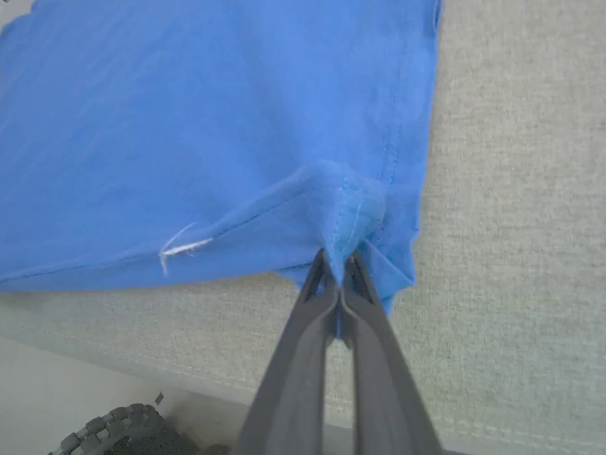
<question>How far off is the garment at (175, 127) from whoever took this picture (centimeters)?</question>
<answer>21.0 cm</answer>
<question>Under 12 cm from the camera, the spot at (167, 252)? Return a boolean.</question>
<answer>False</answer>
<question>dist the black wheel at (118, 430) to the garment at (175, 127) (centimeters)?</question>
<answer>45.9 cm</answer>
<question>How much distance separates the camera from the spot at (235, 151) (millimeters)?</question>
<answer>187 mm</answer>
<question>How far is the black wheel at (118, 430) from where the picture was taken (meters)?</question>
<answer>0.448 m</answer>
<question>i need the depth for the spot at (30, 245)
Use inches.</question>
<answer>9.8 in</answer>
